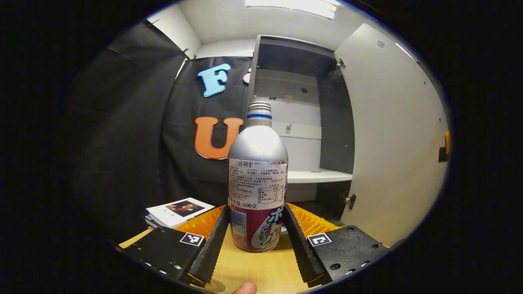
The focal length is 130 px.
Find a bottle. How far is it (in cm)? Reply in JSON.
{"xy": [257, 179], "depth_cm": 9.9}
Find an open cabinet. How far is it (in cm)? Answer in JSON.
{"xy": [302, 122], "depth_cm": 62.2}
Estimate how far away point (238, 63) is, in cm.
87.0
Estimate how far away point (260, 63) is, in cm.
54.2
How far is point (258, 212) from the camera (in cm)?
10.0
